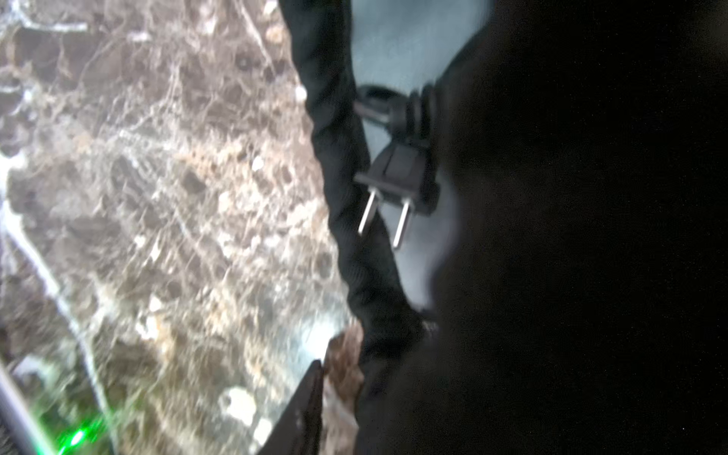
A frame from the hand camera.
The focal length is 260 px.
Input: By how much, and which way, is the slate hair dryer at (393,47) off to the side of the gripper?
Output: My estimate is 1.3 centimetres to the right.
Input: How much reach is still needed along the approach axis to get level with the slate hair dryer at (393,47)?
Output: About 6.7 centimetres.
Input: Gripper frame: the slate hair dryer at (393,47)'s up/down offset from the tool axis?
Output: Nudge it 10.4 centimetres up.
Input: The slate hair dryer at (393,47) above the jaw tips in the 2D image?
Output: Yes.
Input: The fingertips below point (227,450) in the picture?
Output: No.
